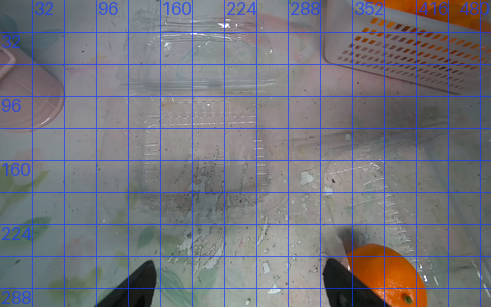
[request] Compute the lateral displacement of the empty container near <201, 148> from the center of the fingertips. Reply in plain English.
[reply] About 5.5 centimetres left.
